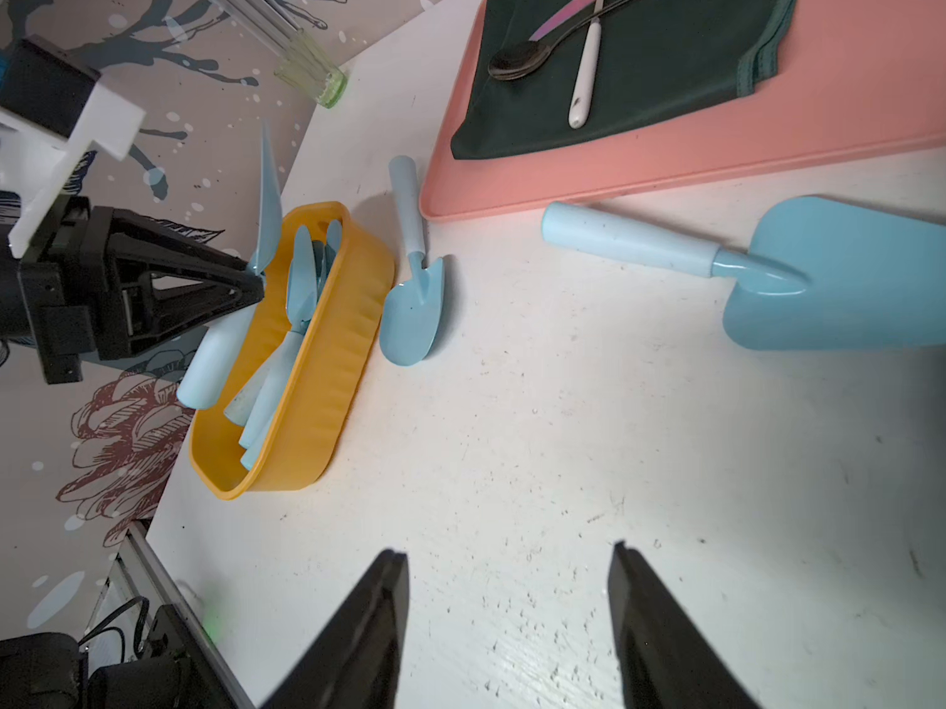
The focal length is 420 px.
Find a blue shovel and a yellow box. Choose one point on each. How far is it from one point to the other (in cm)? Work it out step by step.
Blue shovel: pixel (850, 277), depth ≈ 18.2 cm
Yellow box: pixel (323, 381), depth ≈ 34.2 cm
Gap in the image plane ≈ 30.1 cm
Depth gap = 34.2 − 18.2 = 16.0 cm
Distance = √(gap in the image plane² + depth gap²) = √(30.1² + 16.0²) = 34.1 cm
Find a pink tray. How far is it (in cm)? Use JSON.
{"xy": [921, 60], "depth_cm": 19.4}
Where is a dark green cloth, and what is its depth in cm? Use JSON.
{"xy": [691, 42], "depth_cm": 26.9}
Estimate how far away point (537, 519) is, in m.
0.237
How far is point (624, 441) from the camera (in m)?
0.222
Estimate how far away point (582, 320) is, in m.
0.261
